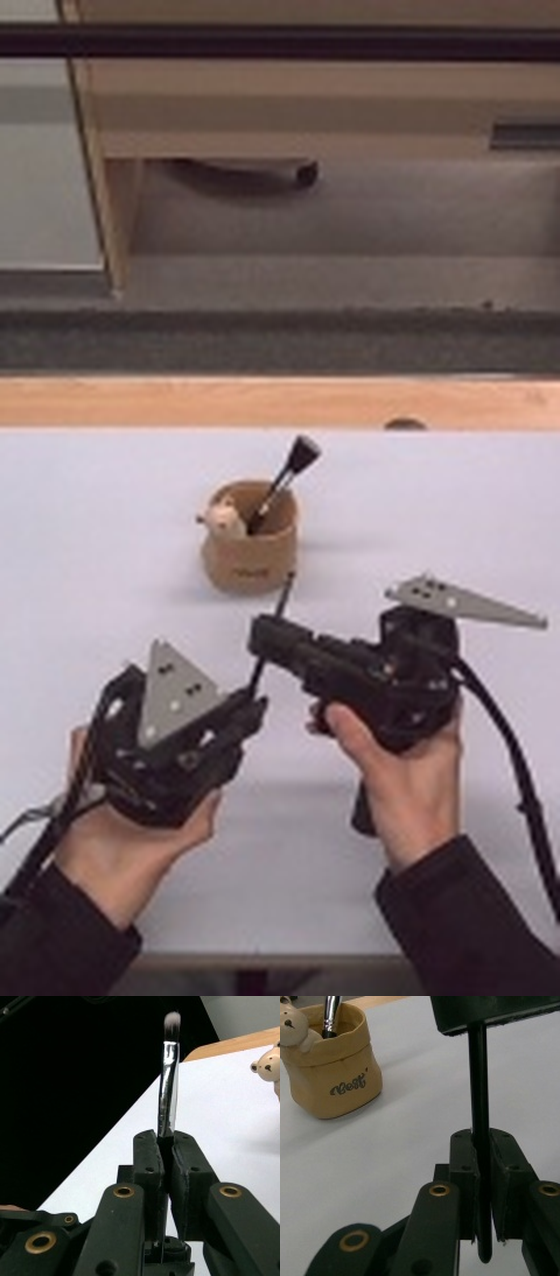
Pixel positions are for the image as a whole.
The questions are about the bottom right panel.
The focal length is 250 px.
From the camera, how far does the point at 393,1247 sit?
0.220ft

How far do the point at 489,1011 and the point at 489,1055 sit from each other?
26.9 cm

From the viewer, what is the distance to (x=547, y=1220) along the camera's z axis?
57mm

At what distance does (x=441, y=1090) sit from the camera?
0.274 m

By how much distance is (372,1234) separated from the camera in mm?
61

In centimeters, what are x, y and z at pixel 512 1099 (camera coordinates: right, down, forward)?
(9.8, -3.9, 25.7)

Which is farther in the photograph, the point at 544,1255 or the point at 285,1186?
the point at 285,1186

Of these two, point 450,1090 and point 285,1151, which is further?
point 450,1090

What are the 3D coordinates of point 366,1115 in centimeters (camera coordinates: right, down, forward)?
(-5.1, -2.0, 25.9)

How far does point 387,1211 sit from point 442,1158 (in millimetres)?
62

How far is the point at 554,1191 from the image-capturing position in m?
0.067

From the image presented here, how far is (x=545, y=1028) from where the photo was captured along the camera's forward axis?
1.133ft

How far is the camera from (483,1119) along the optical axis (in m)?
0.086

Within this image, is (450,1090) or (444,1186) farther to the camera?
(450,1090)

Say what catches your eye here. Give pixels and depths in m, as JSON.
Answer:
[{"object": "tan pouch-like cup", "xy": [331, 1066], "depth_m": 0.218}, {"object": "black handle", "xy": [477, 1084], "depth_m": 0.081}]

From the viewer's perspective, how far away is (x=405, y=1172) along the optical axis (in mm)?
212

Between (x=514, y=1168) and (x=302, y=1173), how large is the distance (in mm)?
192

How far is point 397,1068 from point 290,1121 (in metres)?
0.125
